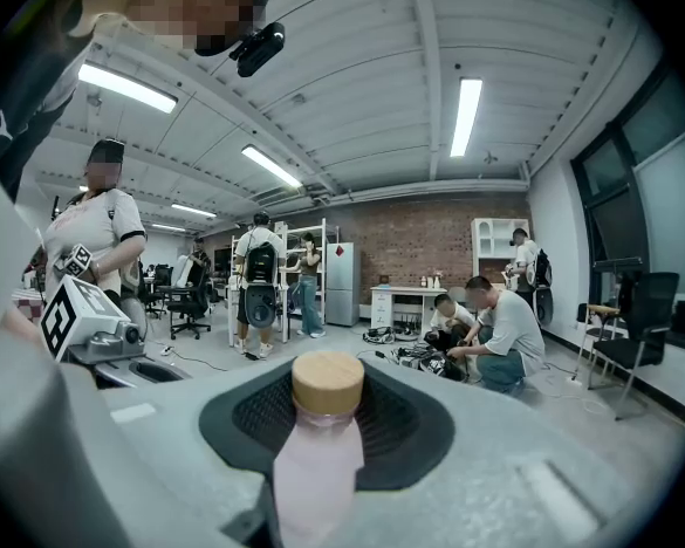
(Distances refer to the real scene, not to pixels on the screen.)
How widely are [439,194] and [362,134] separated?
1.912m

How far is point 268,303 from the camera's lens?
1.750 metres

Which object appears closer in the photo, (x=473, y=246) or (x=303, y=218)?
(x=473, y=246)

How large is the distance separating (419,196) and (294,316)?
11.685ft

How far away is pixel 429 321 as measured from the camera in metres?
2.782

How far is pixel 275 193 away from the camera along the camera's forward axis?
354.7 centimetres

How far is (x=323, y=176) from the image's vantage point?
10.032 ft

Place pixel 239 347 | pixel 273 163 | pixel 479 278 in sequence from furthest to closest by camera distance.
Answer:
1. pixel 273 163
2. pixel 239 347
3. pixel 479 278

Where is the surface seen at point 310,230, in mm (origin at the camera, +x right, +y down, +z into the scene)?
(-620, -869, 3390)

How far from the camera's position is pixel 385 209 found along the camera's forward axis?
3436 mm

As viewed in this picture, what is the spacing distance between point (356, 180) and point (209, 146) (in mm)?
2754

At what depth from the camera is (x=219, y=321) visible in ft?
9.480

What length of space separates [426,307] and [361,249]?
5.523ft

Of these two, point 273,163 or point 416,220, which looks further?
point 416,220

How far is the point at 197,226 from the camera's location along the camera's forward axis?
486.9cm

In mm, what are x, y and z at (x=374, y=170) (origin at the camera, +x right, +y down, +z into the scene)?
(600, -1913, 2984)

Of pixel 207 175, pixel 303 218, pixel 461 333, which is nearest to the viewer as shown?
pixel 461 333

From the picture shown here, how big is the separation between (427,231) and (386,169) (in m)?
1.372

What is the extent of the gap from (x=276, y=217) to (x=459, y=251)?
4.408 meters

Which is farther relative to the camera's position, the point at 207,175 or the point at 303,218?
the point at 303,218

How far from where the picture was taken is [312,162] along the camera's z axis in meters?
2.652

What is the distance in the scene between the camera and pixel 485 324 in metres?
1.295

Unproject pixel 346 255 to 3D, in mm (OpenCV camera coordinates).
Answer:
(62, -319, 3091)
